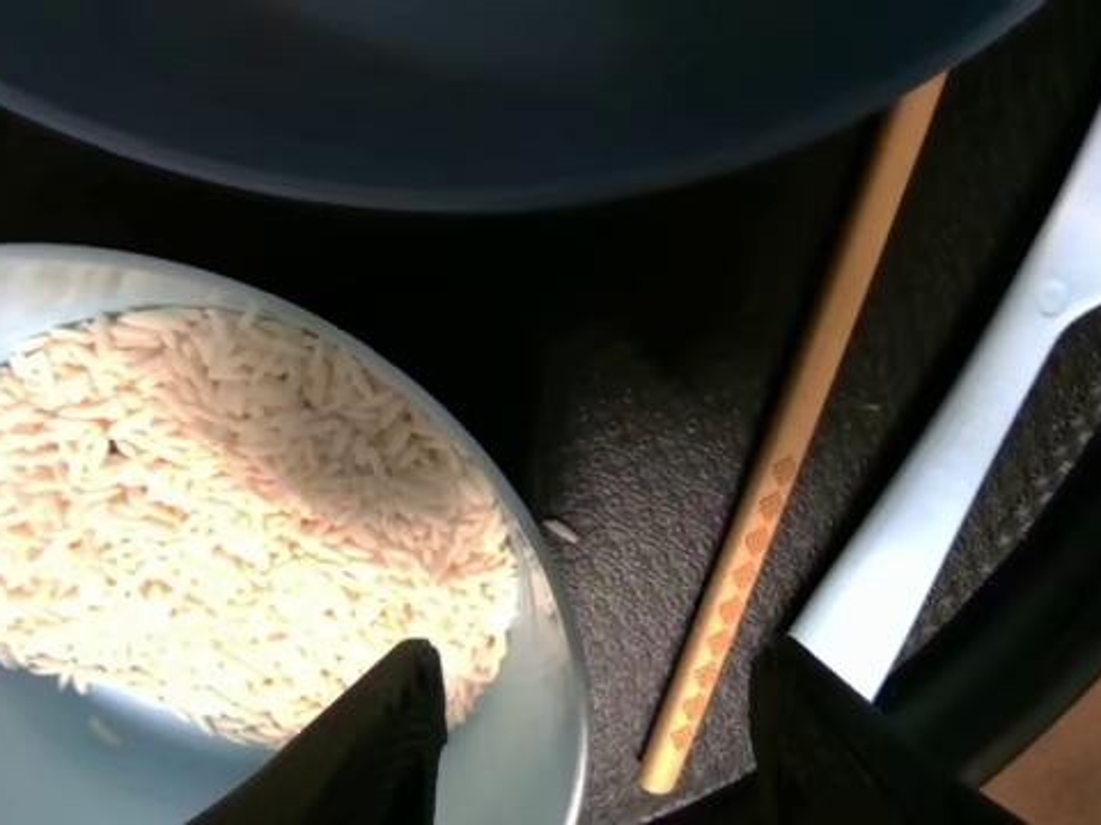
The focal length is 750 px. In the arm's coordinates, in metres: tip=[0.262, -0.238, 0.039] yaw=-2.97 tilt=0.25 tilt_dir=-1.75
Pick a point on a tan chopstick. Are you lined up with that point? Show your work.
Tan chopstick: at (792, 459)
Going straight down, the gripper lands at: (573, 545)
Offset right in the image ~ 0.039 m
Offset up in the image ~ 0.018 m
Image right, in the arm's axes = (cos(yaw), sin(yaw)) = (cos(-2.97), sin(-2.97)) = (-0.985, -0.171)
Image up, in the arm's axes = (-sin(yaw), cos(yaw)) = (0.171, -0.985)
Move = offset right * image right + offset up * image up = 0.039 * (-0.985, -0.171) + 0.018 * (0.171, -0.985) = (-0.035, -0.024) m
Goal = tip + move = (0.262, -0.238) + (-0.035, -0.024) = (0.227, -0.262) m
Distance to move = sqrt((-0.035)**2 + (-0.024)**2) = 0.042 m
Lined up (within 0.02 m)? 0.042 >= 0.02, so no
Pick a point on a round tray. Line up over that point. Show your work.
Round tray: at (641, 413)
Going straight down, the gripper lands at: (573, 545)
Offset right in the image ~ 0.012 m
Offset up in the image ~ 0.025 m
Image right, in the arm's axes = (cos(yaw), sin(yaw)) = (cos(-2.97), sin(-2.97)) = (-0.985, -0.171)
Image up, in the arm's axes = (-sin(yaw), cos(yaw)) = (0.171, -0.985)
Move = offset right * image right + offset up * image up = 0.012 * (-0.985, -0.171) + 0.025 * (0.171, -0.985) = (-0.008, -0.027) m
Goal = tip + move = (0.262, -0.238) + (-0.008, -0.027) = (0.254, -0.265) m
Distance to move = sqrt((-0.008)**2 + (-0.027)**2) = 0.028 m
Lined up before moving (within 0.02 m)? 0.028 >= 0.02, so no
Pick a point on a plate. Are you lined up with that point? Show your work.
Plate: at (434, 92)
Going straight down, the gripper lands at: (573, 545)
Offset right in the image ~ -0.021 m
Offset up in the image ~ 0.076 m
Image right, in the arm's axes = (cos(yaw), sin(yaw)) = (cos(-2.97), sin(-2.97)) = (-0.985, -0.171)
Image up, in the arm's axes = (-sin(yaw), cos(yaw)) = (0.171, -0.985)
Move = offset right * image right + offset up * image up = -0.021 * (-0.985, -0.171) + 0.076 * (0.171, -0.985) = (0.034, -0.071) m
Goal = tip + move = (0.262, -0.238) + (0.034, -0.071) = (0.296, -0.309) m
Distance to move = sqrt(0.034**2 + (-0.071)**2) = 0.079 m
Lined up (within 0.02 m)? 0.079 >= 0.02, so no
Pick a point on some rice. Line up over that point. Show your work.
Rice: at (202, 505)
Going straight down, the gripper lands at: (573, 545)
Offset right in the image ~ -0.061 m
Offset up in the image ~ 0.013 m
Image right, in the arm's axes = (cos(yaw), sin(yaw)) = (cos(-2.97), sin(-2.97)) = (-0.985, -0.171)
Image up, in the arm's axes = (-sin(yaw), cos(yaw)) = (0.171, -0.985)
Move = offset right * image right + offset up * image up = -0.061 * (-0.985, -0.171) + 0.013 * (0.171, -0.985) = (0.062, -0.002) m
Goal = tip + move = (0.262, -0.238) + (0.062, -0.002) = (0.324, -0.240) m
Distance to move = sqrt(0.062**2 + (-0.002)**2) = 0.062 m
Lined up before moving (within 0.02 m)? 0.062 >= 0.02, so no
